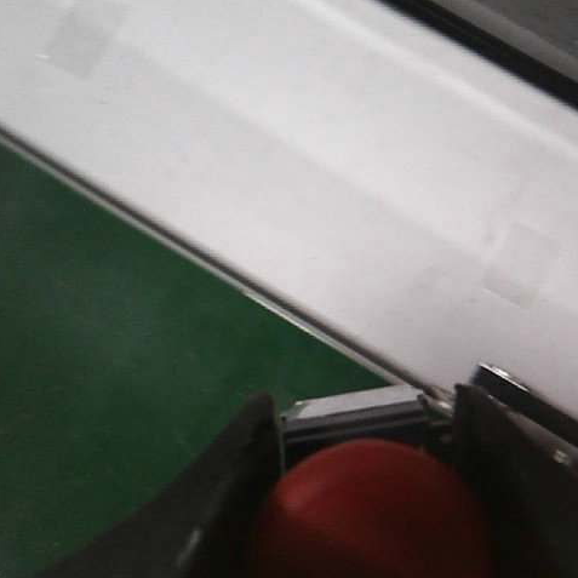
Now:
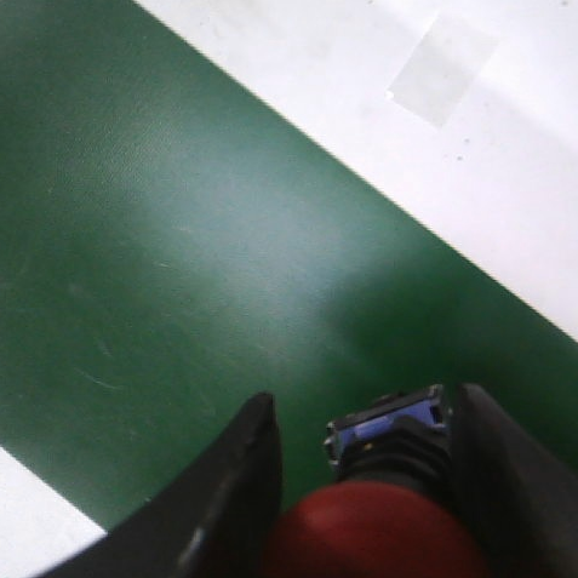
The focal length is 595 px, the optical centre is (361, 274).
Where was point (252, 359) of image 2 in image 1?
out of view
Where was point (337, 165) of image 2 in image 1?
out of view
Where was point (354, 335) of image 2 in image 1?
out of view
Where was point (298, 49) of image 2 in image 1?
out of view
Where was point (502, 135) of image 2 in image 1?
[126, 78]
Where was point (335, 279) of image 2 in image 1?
out of view
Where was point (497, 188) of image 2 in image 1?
[126, 121]
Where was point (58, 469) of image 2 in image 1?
out of view
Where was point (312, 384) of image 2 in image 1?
out of view
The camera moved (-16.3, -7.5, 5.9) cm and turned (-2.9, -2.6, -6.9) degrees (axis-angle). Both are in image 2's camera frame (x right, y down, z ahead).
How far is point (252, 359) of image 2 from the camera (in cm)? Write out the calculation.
In image 1: out of view, so can't triangulate
Depth by eye ≈ 20.5 cm
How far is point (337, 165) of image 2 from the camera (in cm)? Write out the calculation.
In image 1: out of view, so can't triangulate
Depth by eye ≈ 20.3 cm
